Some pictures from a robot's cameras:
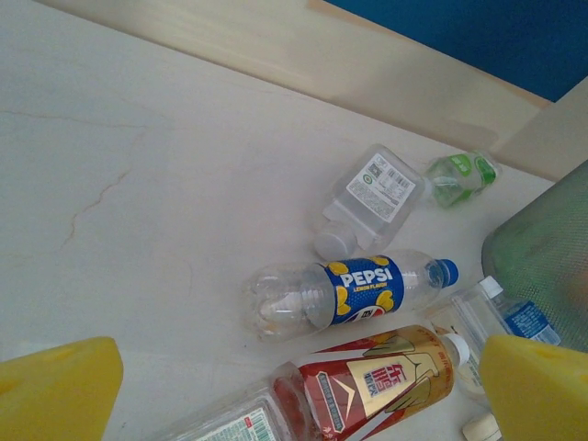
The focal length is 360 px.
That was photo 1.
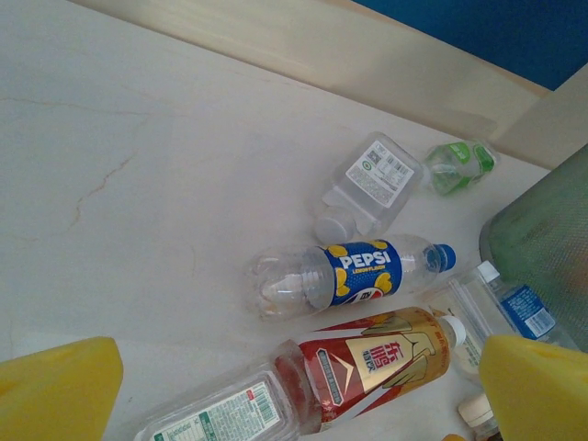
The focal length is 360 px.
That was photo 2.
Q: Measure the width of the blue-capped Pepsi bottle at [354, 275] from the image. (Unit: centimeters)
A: 5.2 cm.
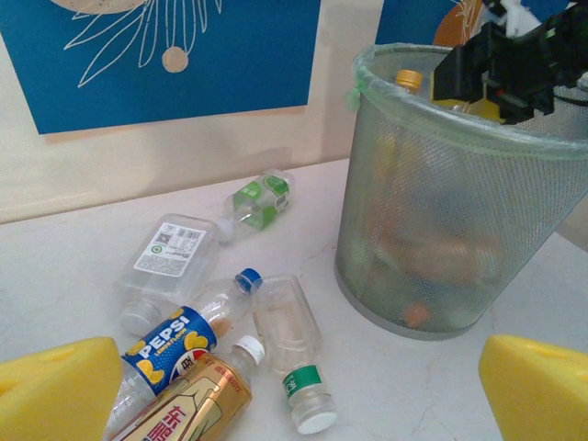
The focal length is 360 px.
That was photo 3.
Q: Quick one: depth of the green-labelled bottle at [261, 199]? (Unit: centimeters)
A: 54.6 cm.
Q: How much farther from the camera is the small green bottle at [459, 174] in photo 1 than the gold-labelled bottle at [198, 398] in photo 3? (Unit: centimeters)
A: 17.8 cm.
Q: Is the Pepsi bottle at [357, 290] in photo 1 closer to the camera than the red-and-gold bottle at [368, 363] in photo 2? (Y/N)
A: N.
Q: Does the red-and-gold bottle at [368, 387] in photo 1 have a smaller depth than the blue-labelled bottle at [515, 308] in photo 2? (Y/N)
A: Y.
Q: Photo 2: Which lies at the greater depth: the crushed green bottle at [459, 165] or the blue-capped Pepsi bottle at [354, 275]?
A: The crushed green bottle.
